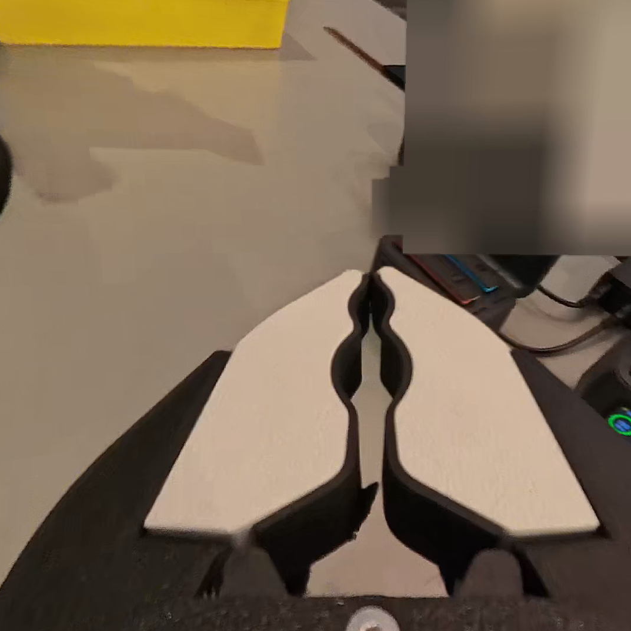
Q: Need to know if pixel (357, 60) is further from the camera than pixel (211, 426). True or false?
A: true
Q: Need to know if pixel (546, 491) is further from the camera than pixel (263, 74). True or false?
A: false
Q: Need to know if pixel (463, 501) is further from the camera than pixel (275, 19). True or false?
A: false
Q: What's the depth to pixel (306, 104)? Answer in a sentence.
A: Pixel (306, 104) sits about 0.468 m away.
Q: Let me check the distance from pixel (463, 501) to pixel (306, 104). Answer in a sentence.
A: I'd say 0.467 m.
